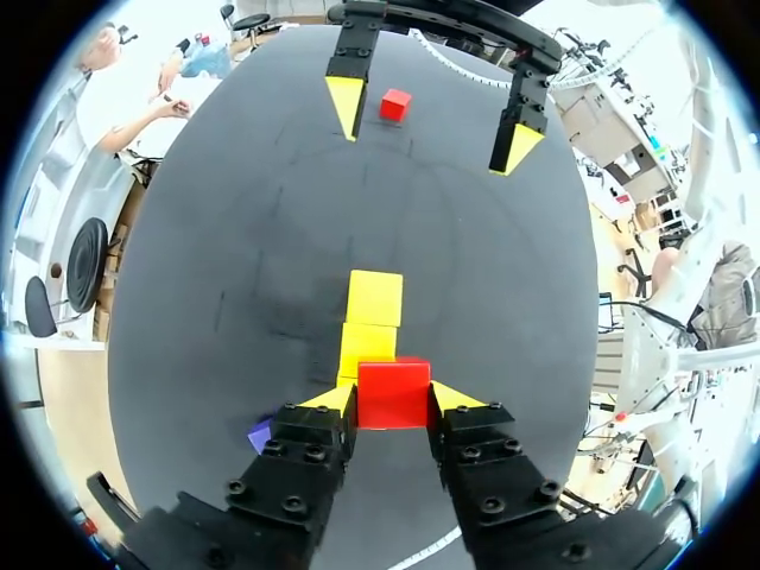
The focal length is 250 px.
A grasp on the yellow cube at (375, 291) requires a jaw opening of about 3.1 cm.
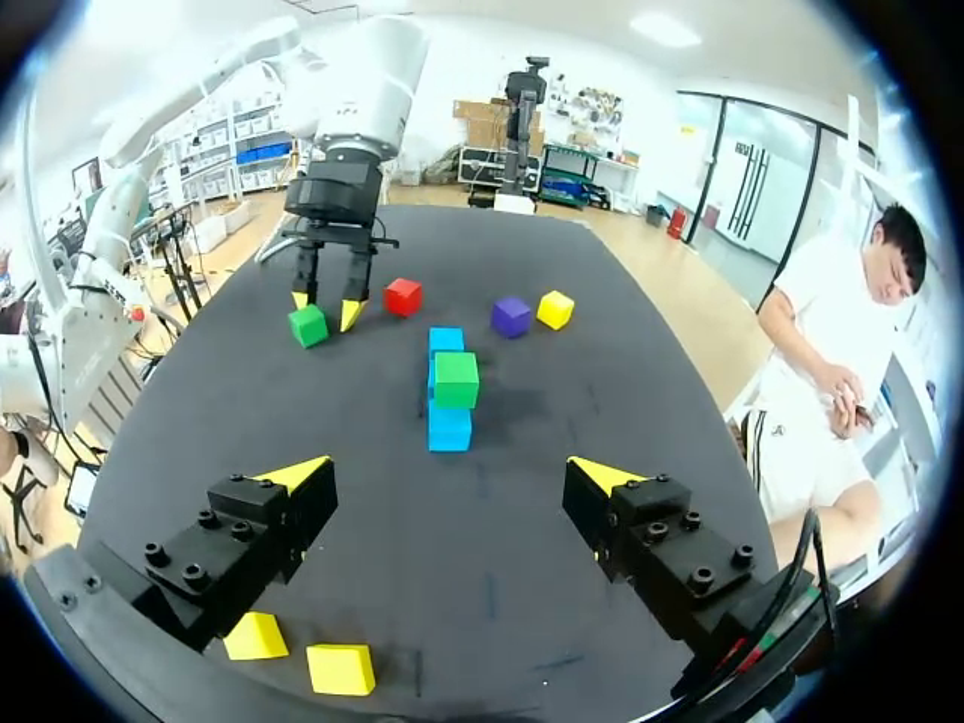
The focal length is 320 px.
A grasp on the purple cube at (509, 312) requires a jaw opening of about 4.5 cm.
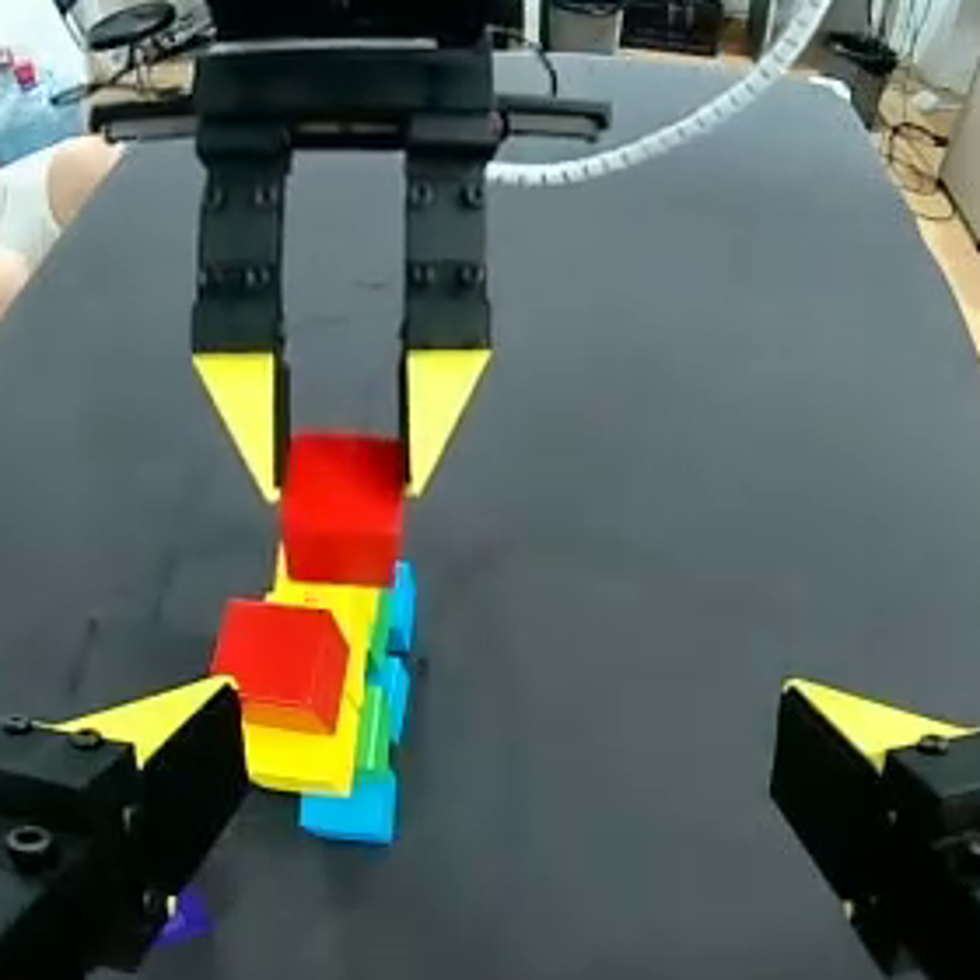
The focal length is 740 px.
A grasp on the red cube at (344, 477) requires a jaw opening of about 3.1 cm.
